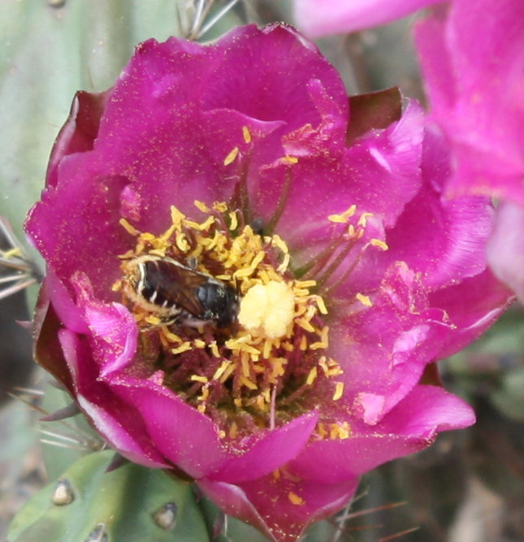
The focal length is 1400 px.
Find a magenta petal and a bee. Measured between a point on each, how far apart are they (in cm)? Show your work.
Magenta petal: at (386, 436), depth ≈ 13.3 cm
Bee: at (179, 292), depth ≈ 14.3 cm
Offset across the image ≈ 2.4 cm
Depth offset = 14.3 − 13.3 = 1.0 cm
Distance = √(offset across the image² + depth offset²) = √(2.4² + 1.0²) = 2.6 cm
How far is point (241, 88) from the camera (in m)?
0.147
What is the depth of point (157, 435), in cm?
13.4
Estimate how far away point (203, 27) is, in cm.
15.6
